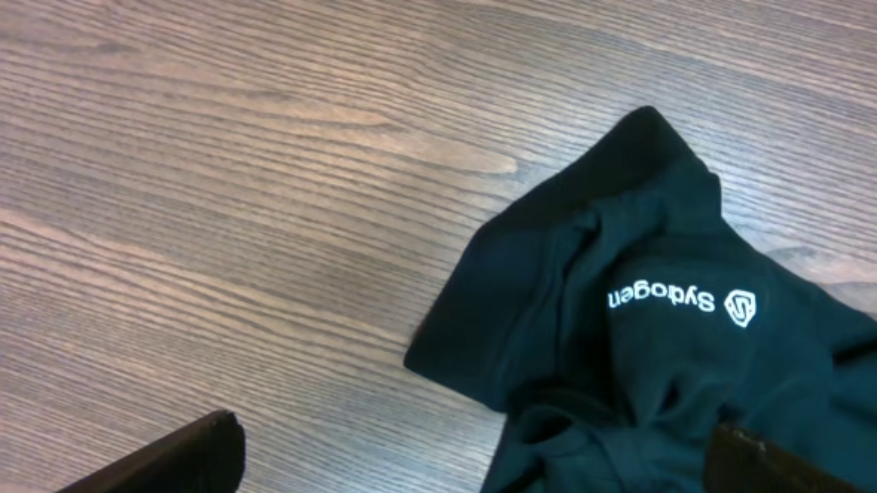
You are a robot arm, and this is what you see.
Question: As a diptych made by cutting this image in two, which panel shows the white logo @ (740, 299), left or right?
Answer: Right.

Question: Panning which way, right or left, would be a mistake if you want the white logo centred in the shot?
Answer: Left.

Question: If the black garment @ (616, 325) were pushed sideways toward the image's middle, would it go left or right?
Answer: Left.

